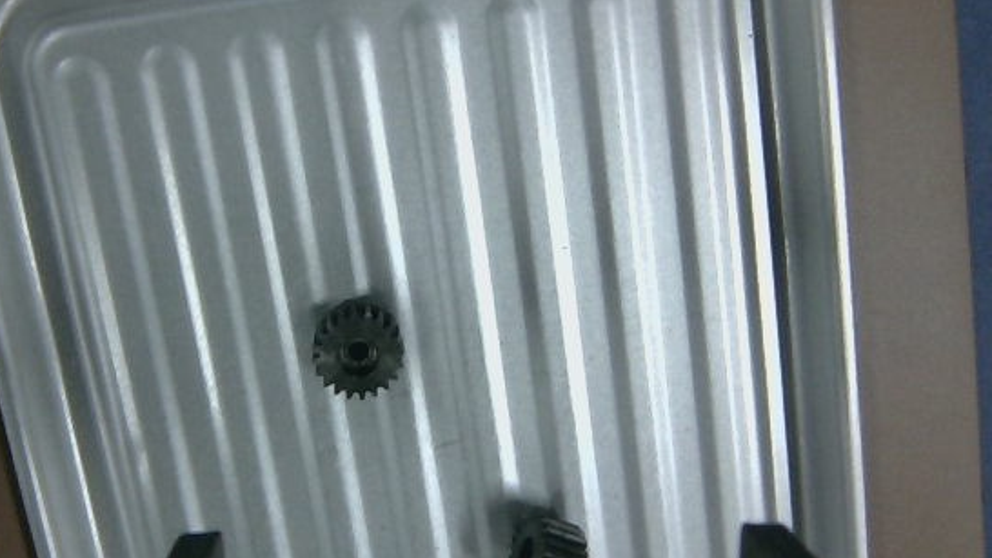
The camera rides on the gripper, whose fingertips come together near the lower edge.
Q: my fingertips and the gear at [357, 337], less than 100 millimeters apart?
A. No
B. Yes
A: B
